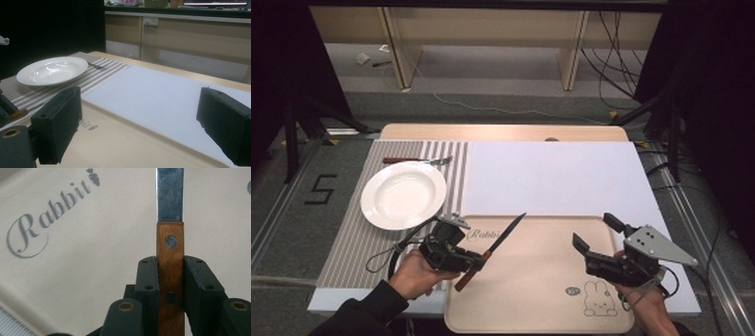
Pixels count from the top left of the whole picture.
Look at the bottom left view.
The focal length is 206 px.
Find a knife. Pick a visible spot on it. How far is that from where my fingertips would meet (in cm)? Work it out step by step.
Where the fingertips would meet: pixel (171, 272), depth: about 11.4 cm
Knife: pixel (170, 253), depth: about 9.0 cm
Forward = object depth - fingertip depth = 9.0 - 11.4 = -2.4 cm
Right of the fingertips: about -0.2 cm
Down from the fingertips: about -1.0 cm
Straight-line distance = sqrt(forward^2 + right^2 + down^2) = sqrt((-2.4)^2 + (-0.2)^2 + (-1.0)^2) = 2.6 cm
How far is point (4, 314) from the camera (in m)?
0.142
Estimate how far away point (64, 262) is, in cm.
16.4
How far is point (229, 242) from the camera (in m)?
0.218
